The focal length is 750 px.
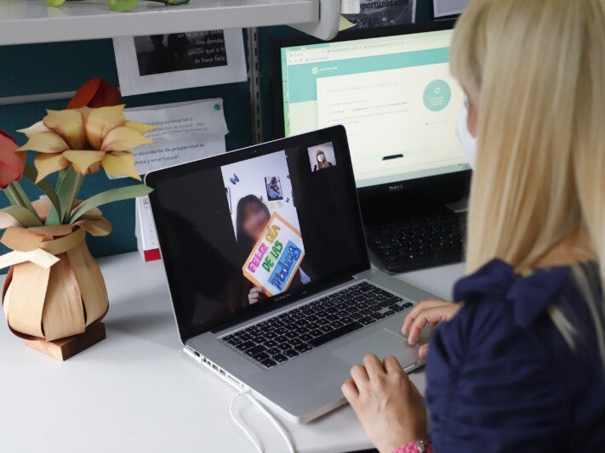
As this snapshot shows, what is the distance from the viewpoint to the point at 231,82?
131 cm

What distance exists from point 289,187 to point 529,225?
0.48 meters

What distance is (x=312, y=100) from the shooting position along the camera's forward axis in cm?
127

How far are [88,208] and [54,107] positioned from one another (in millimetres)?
277

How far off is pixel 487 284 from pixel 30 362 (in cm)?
64

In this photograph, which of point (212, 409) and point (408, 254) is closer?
point (212, 409)

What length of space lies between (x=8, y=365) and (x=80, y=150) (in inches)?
12.1

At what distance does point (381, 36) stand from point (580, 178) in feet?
2.13

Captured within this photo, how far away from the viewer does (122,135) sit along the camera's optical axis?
981mm

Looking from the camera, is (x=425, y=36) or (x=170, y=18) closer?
(x=170, y=18)

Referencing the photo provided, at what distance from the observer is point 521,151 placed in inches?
28.1

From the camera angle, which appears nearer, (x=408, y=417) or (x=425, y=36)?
(x=408, y=417)

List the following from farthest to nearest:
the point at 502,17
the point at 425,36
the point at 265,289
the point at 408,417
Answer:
the point at 425,36
the point at 265,289
the point at 408,417
the point at 502,17

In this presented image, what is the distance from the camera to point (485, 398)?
69cm

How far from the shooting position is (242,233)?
110 cm

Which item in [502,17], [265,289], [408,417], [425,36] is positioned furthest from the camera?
[425,36]

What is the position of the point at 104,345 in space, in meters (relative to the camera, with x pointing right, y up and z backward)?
(-0.28, -0.17, -1.06)

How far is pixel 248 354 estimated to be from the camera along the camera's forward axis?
1.00 m

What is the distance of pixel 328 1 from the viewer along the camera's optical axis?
3.39 feet

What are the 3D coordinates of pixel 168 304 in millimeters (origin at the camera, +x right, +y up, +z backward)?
(-209, -122, -1172)

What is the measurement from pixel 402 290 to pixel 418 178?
289mm

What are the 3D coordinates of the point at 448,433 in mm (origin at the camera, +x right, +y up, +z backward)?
(139, -198, -723)

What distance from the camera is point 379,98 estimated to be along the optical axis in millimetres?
1311
